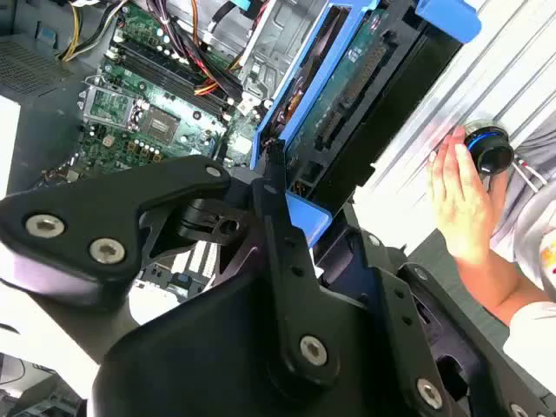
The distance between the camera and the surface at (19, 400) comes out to 2.099 m.
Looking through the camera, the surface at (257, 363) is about 0.064 m away.
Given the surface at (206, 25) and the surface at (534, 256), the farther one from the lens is the surface at (534, 256).
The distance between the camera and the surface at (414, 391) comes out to 0.066 m.
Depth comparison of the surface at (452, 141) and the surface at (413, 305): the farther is the surface at (452, 141).
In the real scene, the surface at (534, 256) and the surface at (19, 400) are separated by 2.756 m, point to point.
